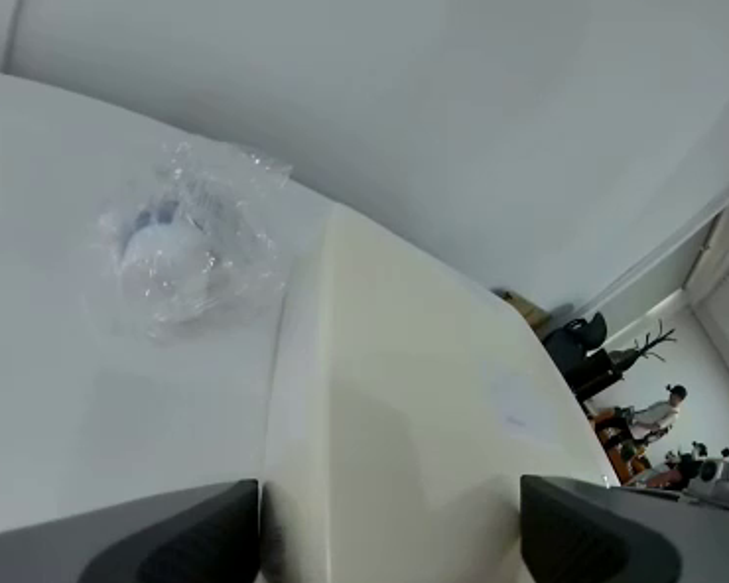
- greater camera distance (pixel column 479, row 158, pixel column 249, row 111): pixel column 479, row 158
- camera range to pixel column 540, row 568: 53 millimetres
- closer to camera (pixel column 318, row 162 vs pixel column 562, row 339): pixel column 318, row 162
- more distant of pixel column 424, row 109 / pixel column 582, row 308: pixel column 582, row 308
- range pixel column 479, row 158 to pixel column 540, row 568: 530 millimetres
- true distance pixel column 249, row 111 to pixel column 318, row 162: 106 millimetres
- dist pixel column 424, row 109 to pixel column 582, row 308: 1359 millimetres
